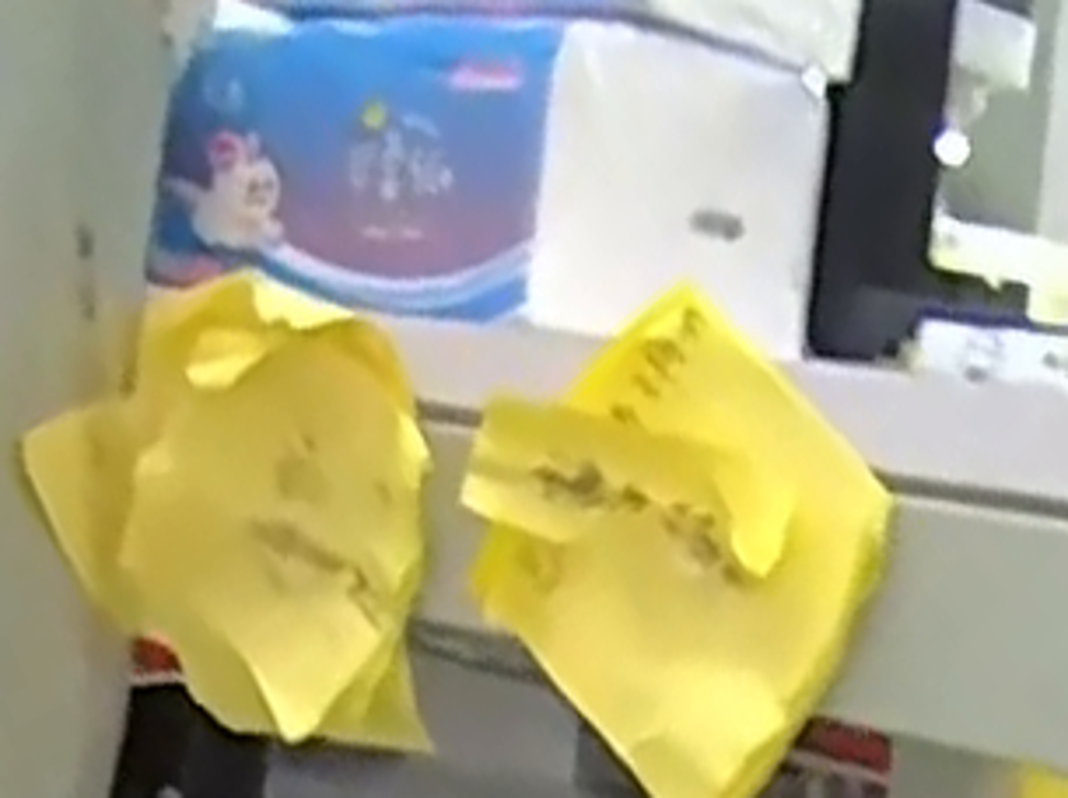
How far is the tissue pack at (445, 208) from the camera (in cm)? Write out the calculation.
Edge pixels: (164, 137), (813, 200)
Actual size ≈ 15.8 cm
Size in pixels = √((813 − 164)² + (200 − 137)²) = 652 px
Focal length ≈ 2170 px
Distance = focal length × actual size ÷ size in pixels = 2170 × 15.8 ÷ 652 = 52.6 cm
